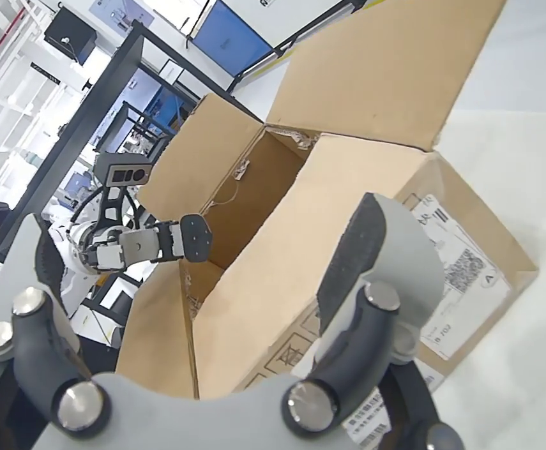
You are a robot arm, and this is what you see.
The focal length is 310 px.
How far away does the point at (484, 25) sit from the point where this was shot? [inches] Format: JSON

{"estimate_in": 7.1}

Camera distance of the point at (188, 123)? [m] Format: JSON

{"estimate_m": 0.477}

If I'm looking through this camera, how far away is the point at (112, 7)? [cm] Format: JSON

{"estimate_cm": 287.3}

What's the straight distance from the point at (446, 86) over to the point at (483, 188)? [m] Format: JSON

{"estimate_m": 0.192}

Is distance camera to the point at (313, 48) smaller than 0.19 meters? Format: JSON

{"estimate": false}

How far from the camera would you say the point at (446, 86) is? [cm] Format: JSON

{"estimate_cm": 19.4}

